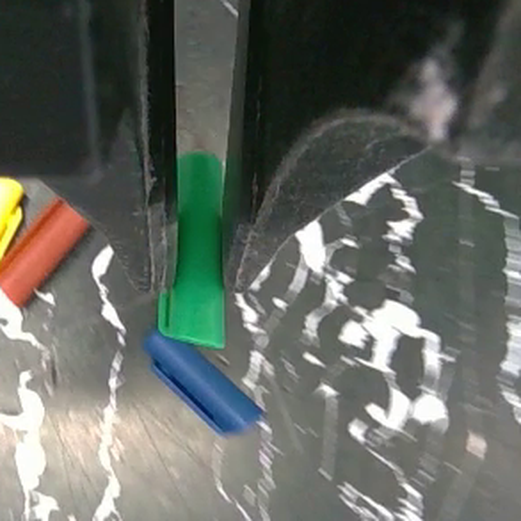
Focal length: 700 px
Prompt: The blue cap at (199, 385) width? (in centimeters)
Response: Roughly 1.5 centimetres.

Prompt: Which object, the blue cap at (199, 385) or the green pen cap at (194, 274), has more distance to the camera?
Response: The blue cap.

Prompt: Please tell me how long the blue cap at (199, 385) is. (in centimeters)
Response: Roughly 4.2 centimetres.

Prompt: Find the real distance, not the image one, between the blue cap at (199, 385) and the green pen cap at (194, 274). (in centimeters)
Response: Roughly 7.2 centimetres.

